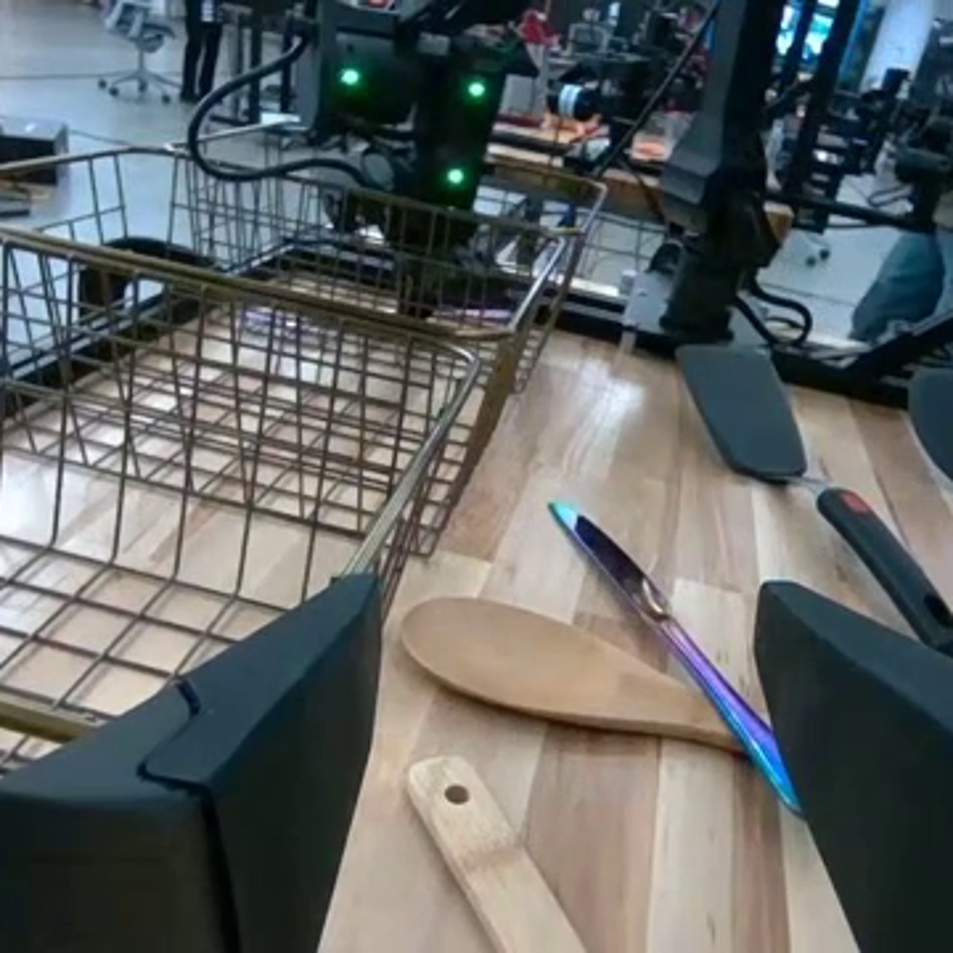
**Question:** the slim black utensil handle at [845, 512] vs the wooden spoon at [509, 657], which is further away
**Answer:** The slim black utensil handle is deeper.

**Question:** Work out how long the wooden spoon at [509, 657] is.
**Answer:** I'd put the wooden spoon at [509, 657] at 14.1 cm.

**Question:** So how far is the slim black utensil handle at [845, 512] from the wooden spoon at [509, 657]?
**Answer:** Looks like 23.2 cm.

